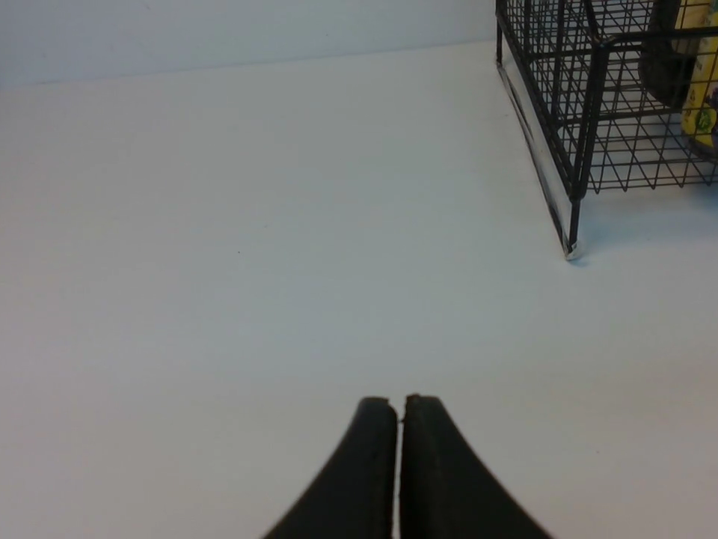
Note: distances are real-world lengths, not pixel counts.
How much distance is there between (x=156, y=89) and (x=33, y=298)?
0.236 meters

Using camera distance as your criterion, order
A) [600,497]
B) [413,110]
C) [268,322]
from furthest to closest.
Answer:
[413,110], [268,322], [600,497]

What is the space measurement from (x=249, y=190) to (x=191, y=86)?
0.160 meters

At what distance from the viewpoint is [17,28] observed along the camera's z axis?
530mm

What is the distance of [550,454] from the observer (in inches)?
10.71

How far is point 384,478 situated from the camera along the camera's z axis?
87 millimetres

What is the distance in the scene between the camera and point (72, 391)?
0.316 metres

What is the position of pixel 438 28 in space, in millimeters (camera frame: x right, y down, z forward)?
(65, -197, 555)

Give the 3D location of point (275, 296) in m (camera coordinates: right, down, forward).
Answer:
(-0.044, 0.014, 0.355)

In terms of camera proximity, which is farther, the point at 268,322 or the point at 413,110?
the point at 413,110

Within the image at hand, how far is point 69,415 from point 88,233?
13.7cm

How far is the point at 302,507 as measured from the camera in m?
0.080

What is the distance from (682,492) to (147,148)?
388mm

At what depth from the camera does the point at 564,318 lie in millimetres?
328

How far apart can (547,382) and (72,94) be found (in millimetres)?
437

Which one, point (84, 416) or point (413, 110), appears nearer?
point (84, 416)

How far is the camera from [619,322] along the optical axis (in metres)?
0.323

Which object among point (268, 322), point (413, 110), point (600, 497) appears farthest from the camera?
point (413, 110)

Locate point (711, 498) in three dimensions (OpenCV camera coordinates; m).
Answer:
(0.134, 0.087, 0.253)

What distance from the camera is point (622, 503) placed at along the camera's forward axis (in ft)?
0.833

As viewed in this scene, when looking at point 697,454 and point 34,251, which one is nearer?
point 697,454

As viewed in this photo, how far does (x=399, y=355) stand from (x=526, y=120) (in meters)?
0.227

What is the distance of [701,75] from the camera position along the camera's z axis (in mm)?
334
